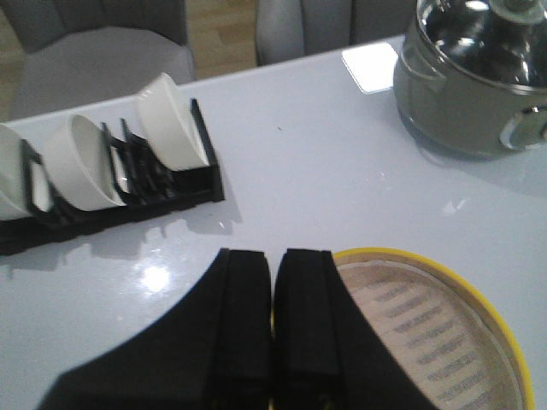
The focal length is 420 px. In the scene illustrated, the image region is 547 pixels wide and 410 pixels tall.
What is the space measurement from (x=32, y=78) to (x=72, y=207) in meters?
0.80

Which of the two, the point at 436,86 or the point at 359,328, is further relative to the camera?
the point at 436,86

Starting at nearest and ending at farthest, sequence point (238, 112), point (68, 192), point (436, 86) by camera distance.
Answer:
point (68, 192) → point (436, 86) → point (238, 112)

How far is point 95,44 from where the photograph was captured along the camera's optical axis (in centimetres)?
121.6

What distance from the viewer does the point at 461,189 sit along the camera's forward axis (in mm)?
597

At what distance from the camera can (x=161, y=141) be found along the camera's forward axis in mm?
475

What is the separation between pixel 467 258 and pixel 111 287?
1.442 feet

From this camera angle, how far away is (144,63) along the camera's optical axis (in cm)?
117.8

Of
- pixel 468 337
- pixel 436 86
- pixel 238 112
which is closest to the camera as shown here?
pixel 468 337

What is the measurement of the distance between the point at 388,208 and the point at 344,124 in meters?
0.16

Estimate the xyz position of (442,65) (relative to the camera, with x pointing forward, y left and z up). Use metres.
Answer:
(0.535, -0.213, 0.153)

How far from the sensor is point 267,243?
1.772 ft

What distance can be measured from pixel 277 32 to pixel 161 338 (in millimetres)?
763

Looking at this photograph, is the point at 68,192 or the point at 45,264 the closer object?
the point at 68,192

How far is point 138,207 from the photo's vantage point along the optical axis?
0.53m

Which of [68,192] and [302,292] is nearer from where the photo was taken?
[302,292]

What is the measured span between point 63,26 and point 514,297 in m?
1.28

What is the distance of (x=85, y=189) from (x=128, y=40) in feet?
2.93

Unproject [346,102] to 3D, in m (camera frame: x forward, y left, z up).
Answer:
(0.689, -0.119, 0.138)

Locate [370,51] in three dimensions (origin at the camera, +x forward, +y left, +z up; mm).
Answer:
(763, -175, 244)

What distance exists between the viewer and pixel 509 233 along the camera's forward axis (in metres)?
0.56

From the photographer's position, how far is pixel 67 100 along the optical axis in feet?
3.58

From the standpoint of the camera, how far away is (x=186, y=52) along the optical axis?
1.22 meters
